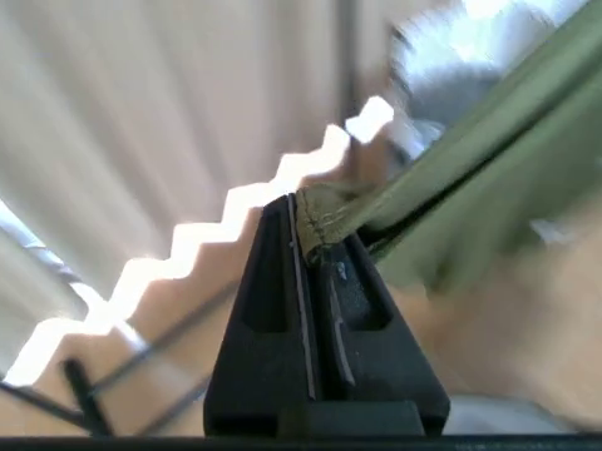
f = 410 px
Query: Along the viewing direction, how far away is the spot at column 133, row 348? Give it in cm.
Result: Looks like 97.5cm.
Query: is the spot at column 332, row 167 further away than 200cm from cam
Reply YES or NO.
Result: NO.
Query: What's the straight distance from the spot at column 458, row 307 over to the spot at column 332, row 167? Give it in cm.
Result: Around 52.4cm, point to point.
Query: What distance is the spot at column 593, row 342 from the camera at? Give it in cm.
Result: Around 94.1cm.
